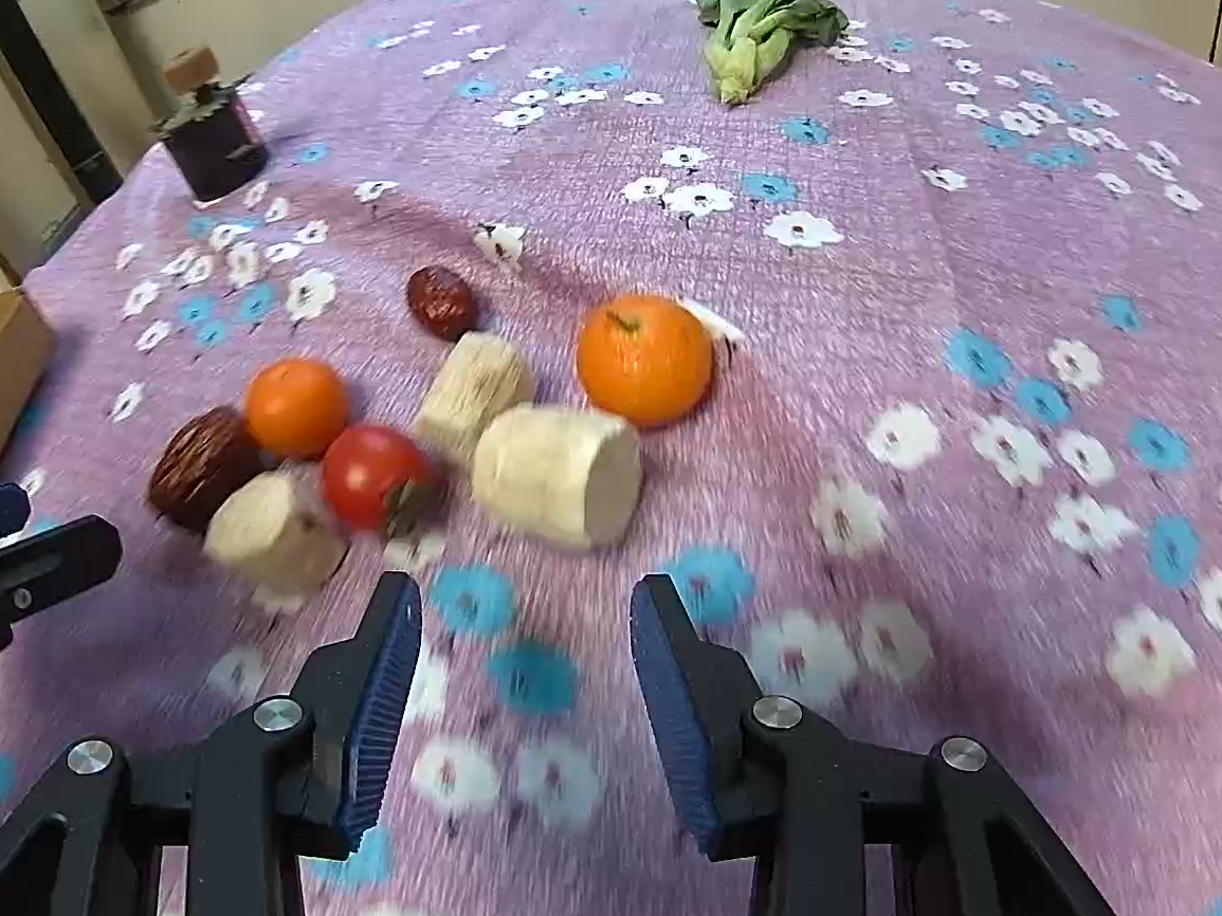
Prompt: If the small red tomato at pixel (377, 479) tows the orange at pixel (641, 355) behind it, which way is the pair heading in the image, left or right?
A: left
B: right
Response: A

Prompt: Which way do you tap the orange at pixel (641, 355), right or left in this view, to open the gap between it and the small red tomato at pixel (377, 479)?
A: left
B: right
Response: B

